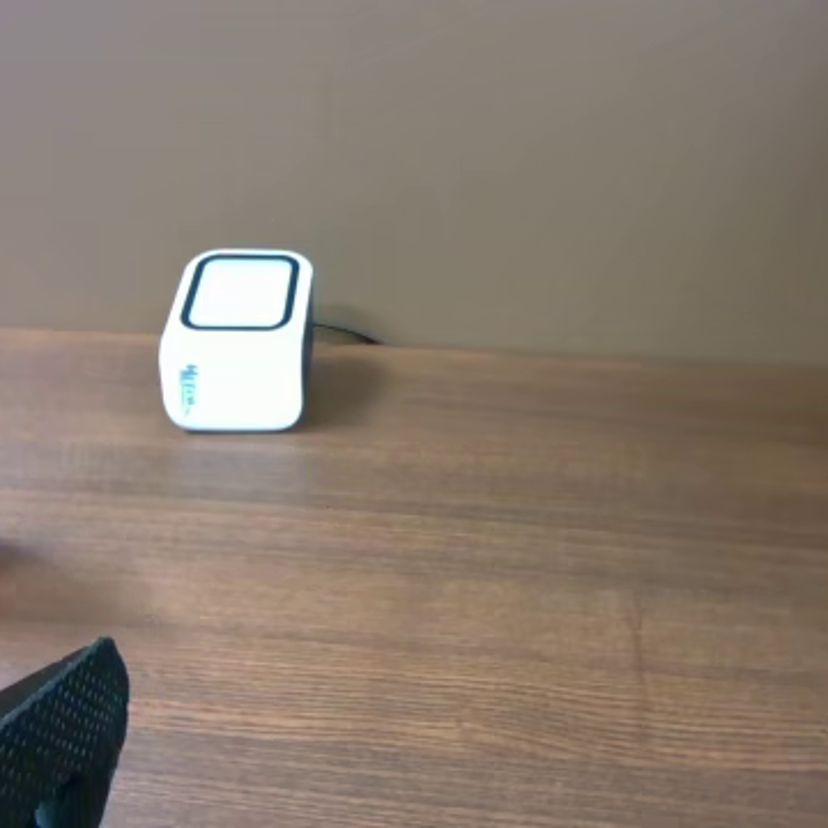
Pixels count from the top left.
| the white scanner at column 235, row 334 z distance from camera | 48.0 cm |
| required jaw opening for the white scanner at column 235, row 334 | 9.3 cm |
